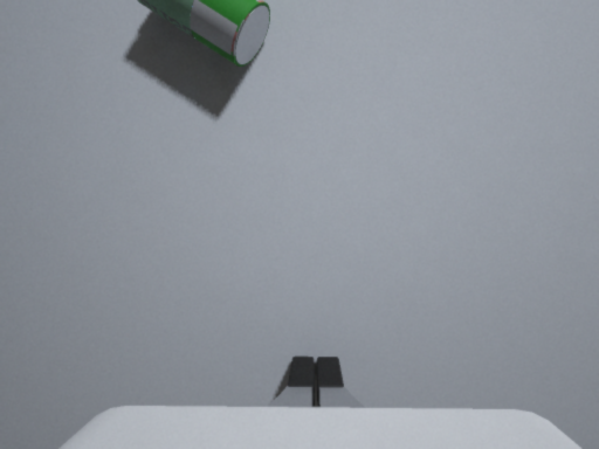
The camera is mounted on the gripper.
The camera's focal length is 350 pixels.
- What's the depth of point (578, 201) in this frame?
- Point (578, 201) sits about 146 millimetres away.
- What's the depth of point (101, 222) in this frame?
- Point (101, 222) sits about 156 millimetres away.
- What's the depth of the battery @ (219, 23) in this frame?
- The battery @ (219, 23) sits about 129 millimetres away.
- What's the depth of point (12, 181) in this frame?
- Point (12, 181) sits about 158 millimetres away.
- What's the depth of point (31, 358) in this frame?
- Point (31, 358) sits about 157 millimetres away.
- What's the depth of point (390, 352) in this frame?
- Point (390, 352) sits about 149 millimetres away.
